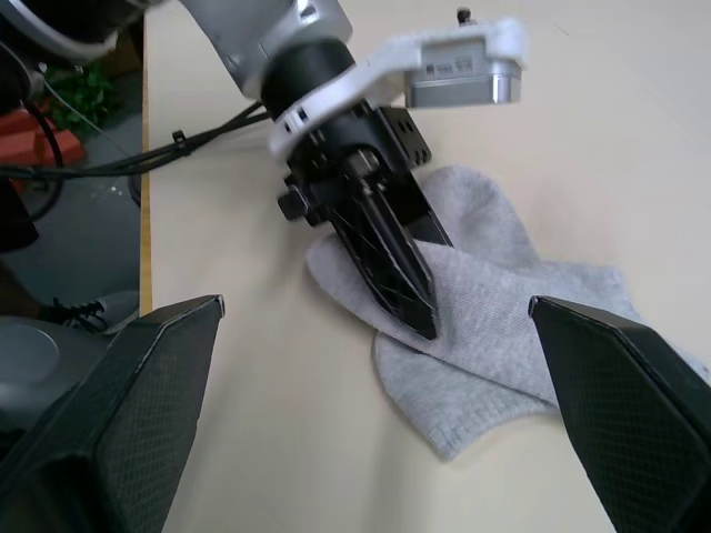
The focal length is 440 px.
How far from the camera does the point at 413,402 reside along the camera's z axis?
18.2 cm

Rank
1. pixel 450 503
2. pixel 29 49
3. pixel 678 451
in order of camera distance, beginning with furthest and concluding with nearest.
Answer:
pixel 29 49 → pixel 450 503 → pixel 678 451

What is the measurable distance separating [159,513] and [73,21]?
0.248 m

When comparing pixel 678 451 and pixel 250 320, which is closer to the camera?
pixel 678 451

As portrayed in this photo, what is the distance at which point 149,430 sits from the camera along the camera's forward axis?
0.065 m

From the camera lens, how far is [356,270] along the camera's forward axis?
0.203m

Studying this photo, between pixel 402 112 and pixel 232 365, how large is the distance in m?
0.143

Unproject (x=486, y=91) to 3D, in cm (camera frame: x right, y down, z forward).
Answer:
(4.5, -5.9, 15.0)

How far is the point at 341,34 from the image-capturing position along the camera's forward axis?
0.192 meters

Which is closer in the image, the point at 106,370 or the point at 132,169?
the point at 106,370

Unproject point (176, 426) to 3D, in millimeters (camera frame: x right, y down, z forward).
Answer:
(-32, 29, 76)

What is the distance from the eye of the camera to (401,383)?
18.8cm

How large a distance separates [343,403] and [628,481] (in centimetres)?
13.0

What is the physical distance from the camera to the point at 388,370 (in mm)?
192

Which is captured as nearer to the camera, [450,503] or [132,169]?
[450,503]

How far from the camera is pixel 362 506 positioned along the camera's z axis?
0.162 metres

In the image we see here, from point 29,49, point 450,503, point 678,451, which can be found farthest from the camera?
point 29,49

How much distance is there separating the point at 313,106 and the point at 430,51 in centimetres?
4.9

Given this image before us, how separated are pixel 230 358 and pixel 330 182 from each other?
95 millimetres

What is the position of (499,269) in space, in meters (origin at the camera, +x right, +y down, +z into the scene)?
(0.064, 0.003, 0.195)

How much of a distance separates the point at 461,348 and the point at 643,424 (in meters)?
0.120

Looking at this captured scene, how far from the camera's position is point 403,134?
7.62 inches

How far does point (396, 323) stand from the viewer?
192 millimetres
